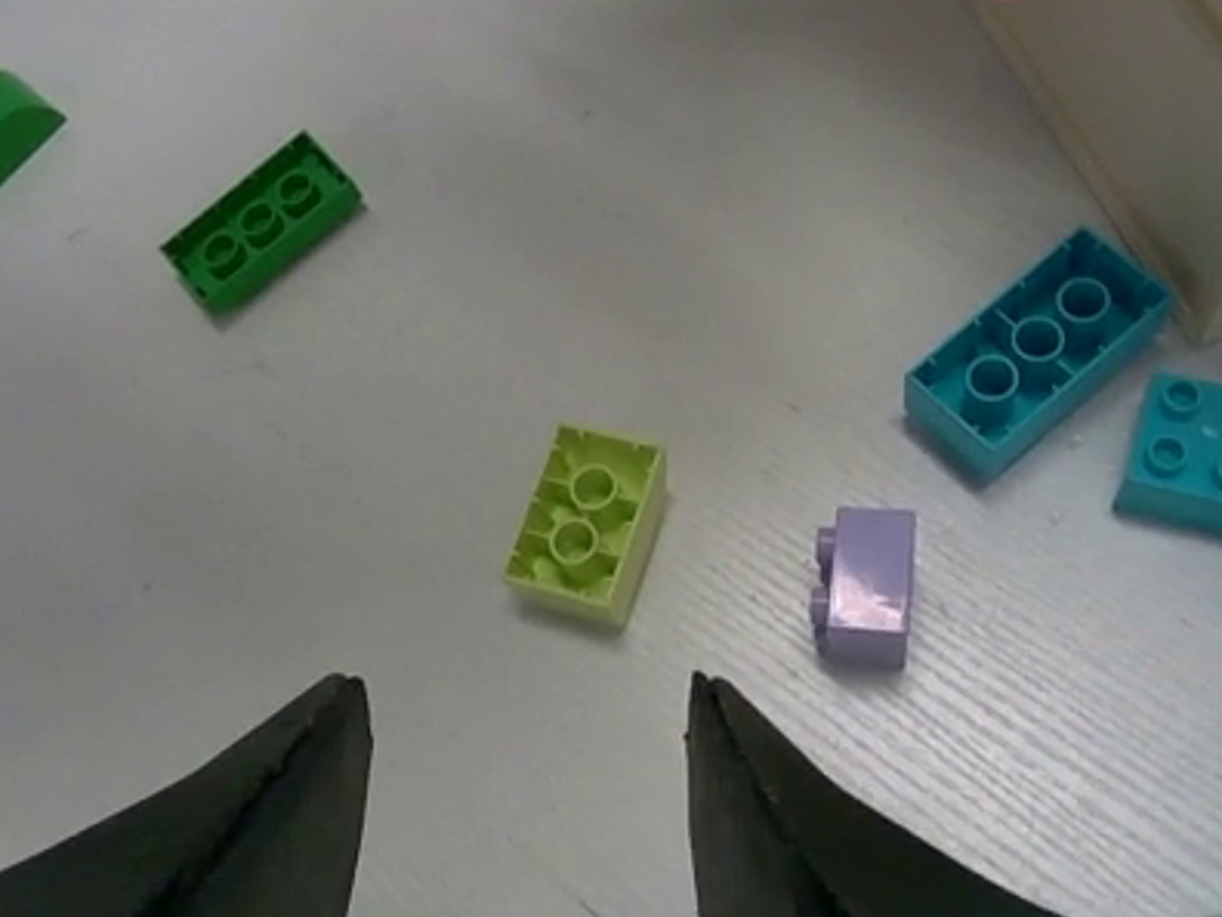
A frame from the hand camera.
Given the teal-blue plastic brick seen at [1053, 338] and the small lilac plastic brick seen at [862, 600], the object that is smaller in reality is the small lilac plastic brick.
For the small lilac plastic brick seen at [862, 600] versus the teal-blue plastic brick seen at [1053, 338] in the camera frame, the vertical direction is down.
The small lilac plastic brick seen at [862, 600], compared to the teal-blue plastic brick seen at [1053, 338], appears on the left side in the image.
